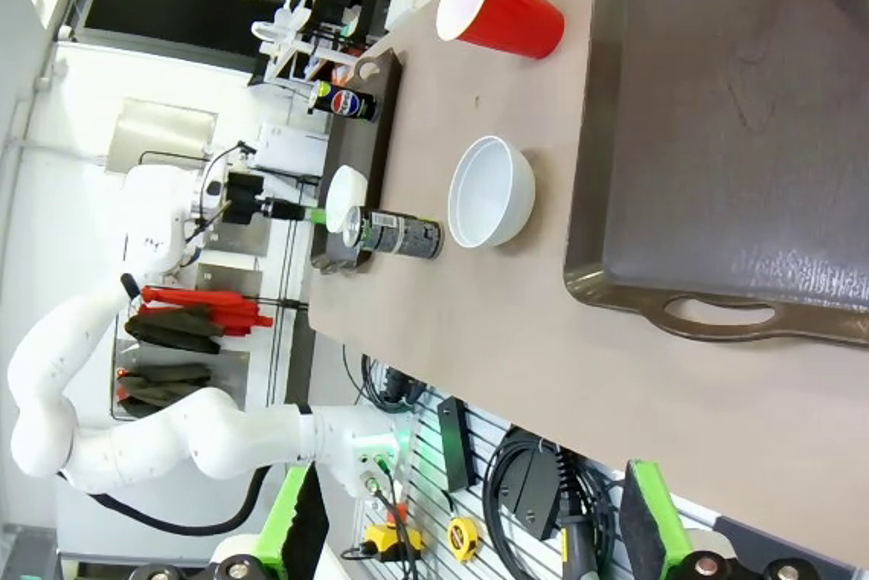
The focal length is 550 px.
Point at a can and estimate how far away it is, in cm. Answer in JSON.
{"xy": [384, 232], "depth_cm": 64.2}
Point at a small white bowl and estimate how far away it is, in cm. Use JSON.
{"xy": [479, 194], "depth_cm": 58.0}
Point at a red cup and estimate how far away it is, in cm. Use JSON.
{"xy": [485, 8], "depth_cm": 45.0}
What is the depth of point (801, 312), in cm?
28.5
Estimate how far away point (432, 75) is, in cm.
75.7
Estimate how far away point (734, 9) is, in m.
0.33
